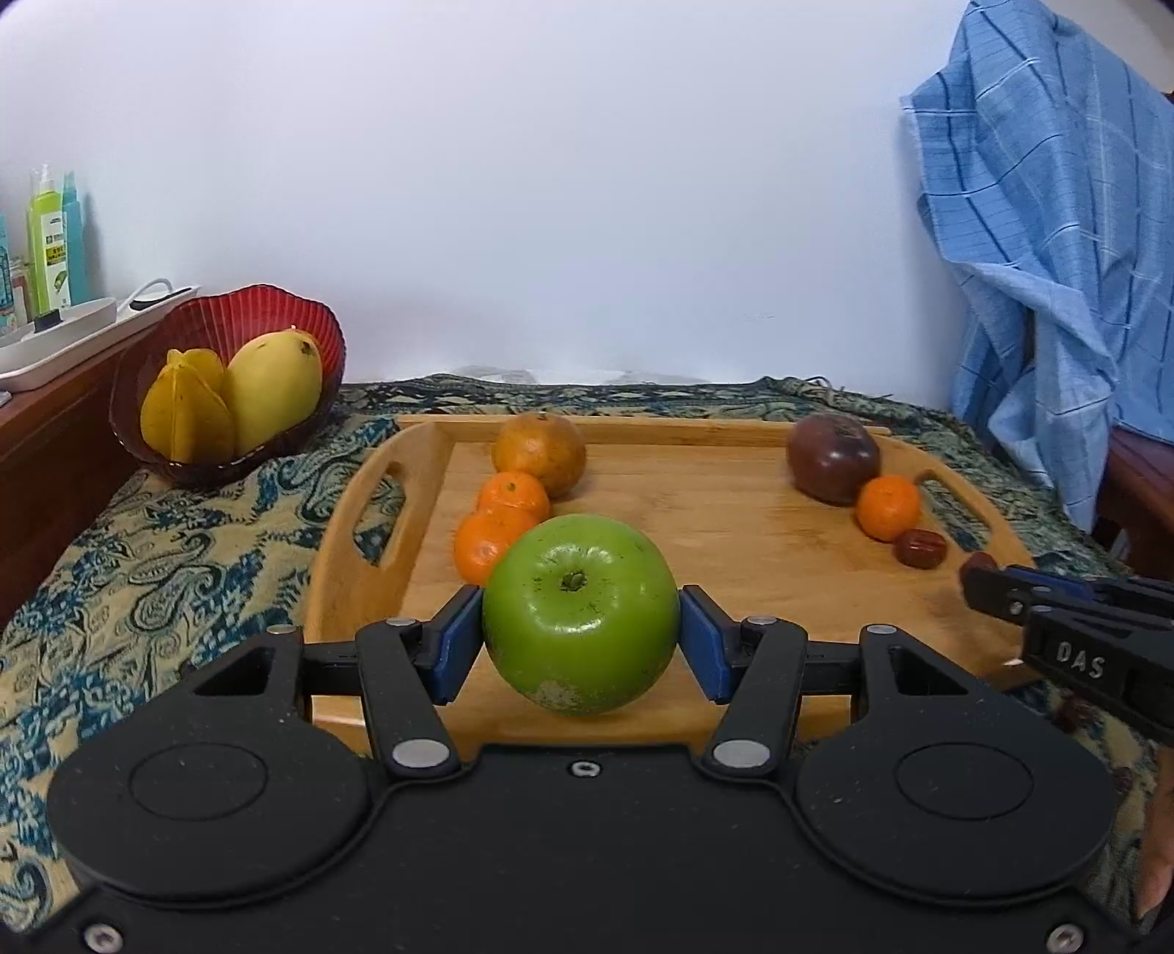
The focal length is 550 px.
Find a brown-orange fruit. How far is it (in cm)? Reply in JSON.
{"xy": [540, 453], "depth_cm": 29.3}
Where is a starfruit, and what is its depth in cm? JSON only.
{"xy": [187, 407], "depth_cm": 29.2}
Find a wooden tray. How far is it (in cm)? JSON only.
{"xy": [734, 528], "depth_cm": 29.5}
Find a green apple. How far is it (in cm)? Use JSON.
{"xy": [580, 613], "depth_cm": 12.2}
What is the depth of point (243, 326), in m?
0.44
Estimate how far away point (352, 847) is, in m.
0.04
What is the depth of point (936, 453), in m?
0.43
